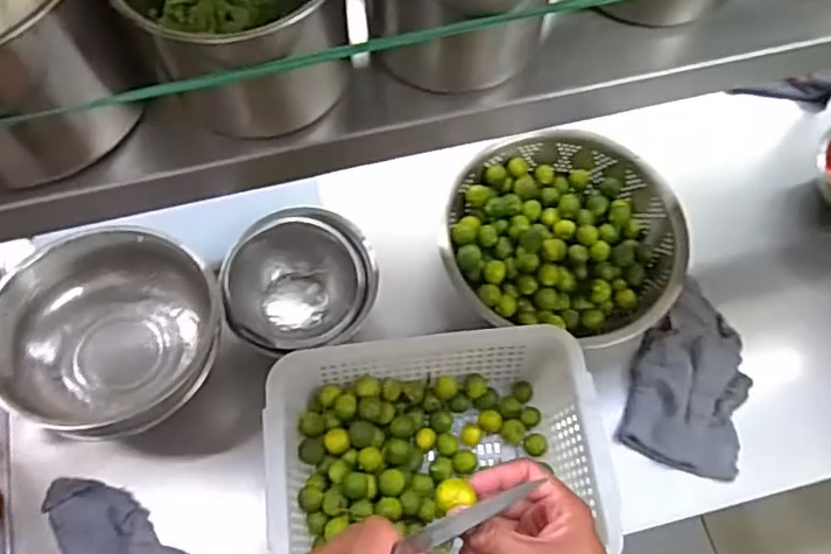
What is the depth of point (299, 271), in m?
0.709
